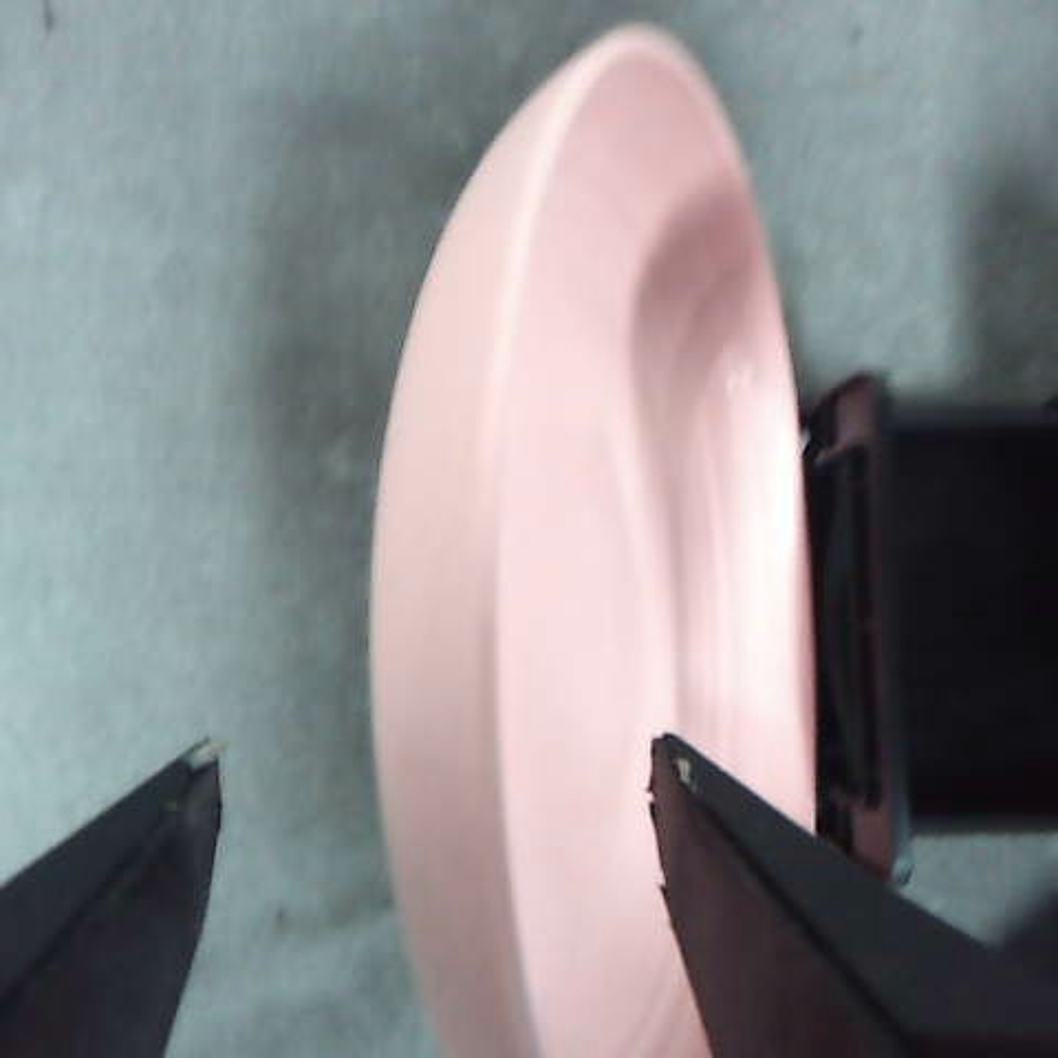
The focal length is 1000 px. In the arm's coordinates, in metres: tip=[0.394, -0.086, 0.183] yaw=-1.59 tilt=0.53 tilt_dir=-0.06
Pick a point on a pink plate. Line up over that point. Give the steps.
Pink plate: at (591, 589)
Spot straight below the gripper: (445, 765)
Offset right in the picture ≈ 0.037 m
Offset up in the picture ≈ 0.035 m
Picture right, in the arm's axes = (cos(yaw), sin(yaw)) = (cos(-1.59), sin(-1.59)) = (-0.019, -1.000)
Picture up, in the arm's axes = (-sin(yaw), cos(yaw)) = (1.000, -0.019)
Move = offset right × picture right + offset up × picture up = 0.037 × (-0.019, -1.000) + 0.035 × (1.000, -0.019) = (0.034, -0.038) m
Goal = tip + move = (0.394, -0.086) + (0.034, -0.038) = (0.428, -0.124) m
Distance to move = √(0.034² + (-0.038)²) = 0.051 m
Lined up already (within 0.02 m)? 0.051 ≥ 0.02, so no
